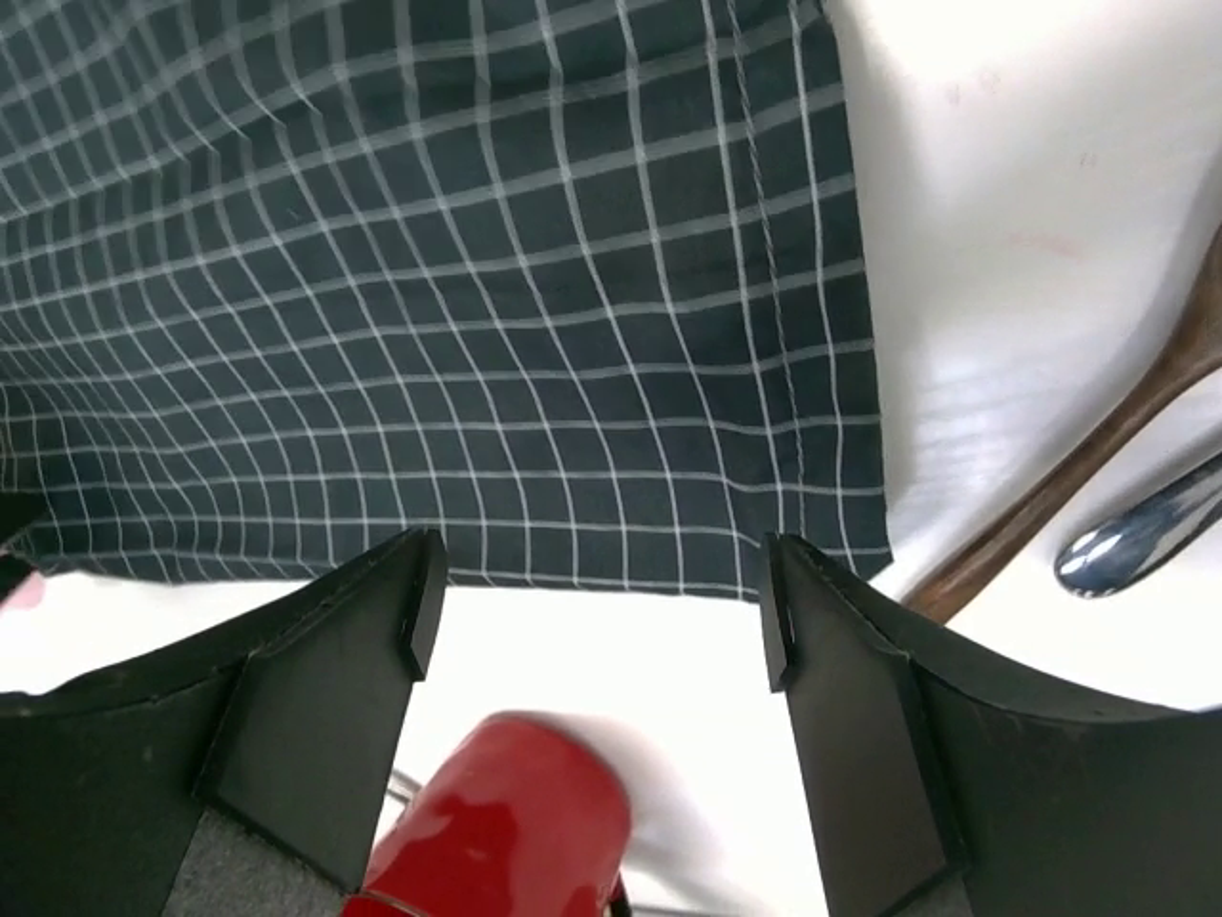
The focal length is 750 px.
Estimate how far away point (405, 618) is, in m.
0.134
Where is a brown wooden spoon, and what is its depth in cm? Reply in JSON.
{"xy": [1190, 354], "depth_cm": 14.3}
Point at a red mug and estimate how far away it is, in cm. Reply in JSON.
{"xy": [516, 831], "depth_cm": 25.8}
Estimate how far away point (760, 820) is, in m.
0.276
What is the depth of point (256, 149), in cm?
20.7
